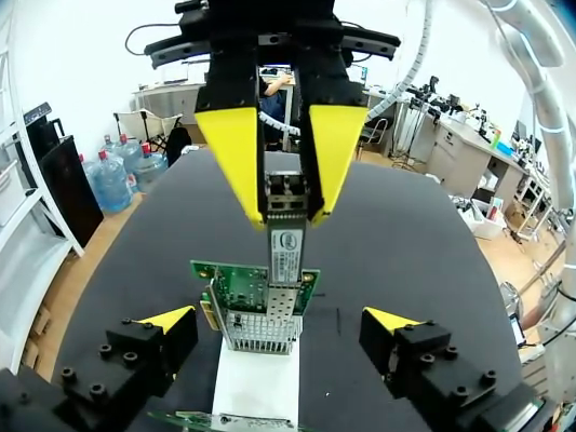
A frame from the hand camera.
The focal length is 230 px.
**Does point (409, 144) or point (407, 199) sit farther from the camera?**
Point (409, 144)

**Say how far point (406, 260) is from point (407, 199). In mm, please. A rough figure will do.**
About 185 millimetres

**Give me the direct distance from point (128, 331) to point (175, 287). In mm, please. A rough figure will do.**
About 215 millimetres

**how far is it point (439, 223) to point (306, 43)
In mm, please. A rough figure will do.**
About 446 millimetres

**Find the depth of point (175, 287). In mm, please. A rough figure will do.**
About 249 millimetres

